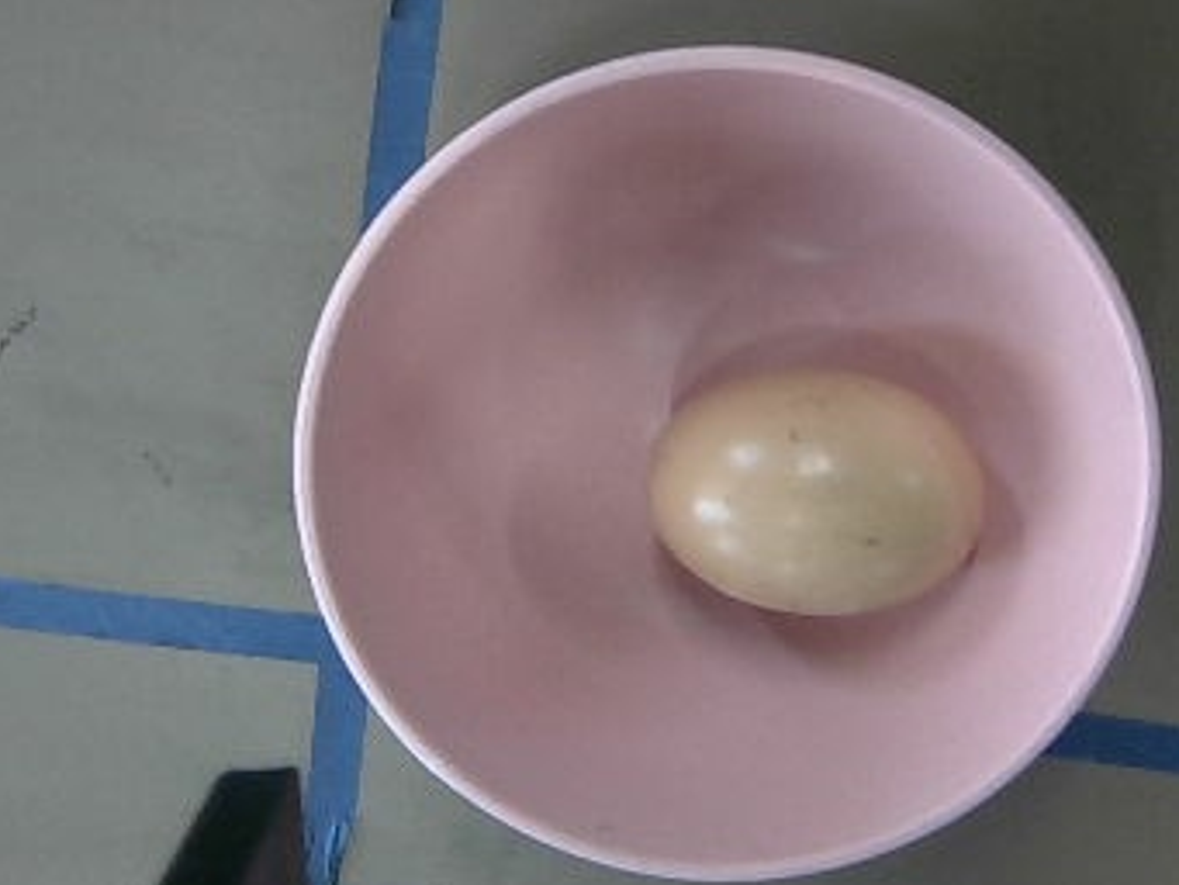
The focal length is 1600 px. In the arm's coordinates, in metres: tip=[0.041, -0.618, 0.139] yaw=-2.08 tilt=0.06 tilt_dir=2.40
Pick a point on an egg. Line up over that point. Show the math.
Egg: at (821, 492)
Spot straight below the gripper: (738, 459)
Gap right in the image ≈ 0.014 m
Gap up in the image ≈ -0.005 m
Image right, in the arm's axes = (cos(yaw), sin(yaw)) = (cos(-2.08), sin(-2.08)) = (-0.487, -0.873)
Image up, in the arm's axes = (-sin(yaw), cos(yaw)) = (0.873, -0.487)
Move = gap right × image right + gap up × image up = 0.014 × (-0.487, -0.873) + (-0.005) × (0.873, -0.487) = (-0.011, -0.010) m
Goal = tip + move = (0.041, -0.618) + (-0.011, -0.010) = (0.030, -0.628) m
Length of the move = √((-0.011)² + (-0.010)²) = 0.015 m
Lined up to begin with (within 0.02 m)? 0.015 < 0.02, so yes
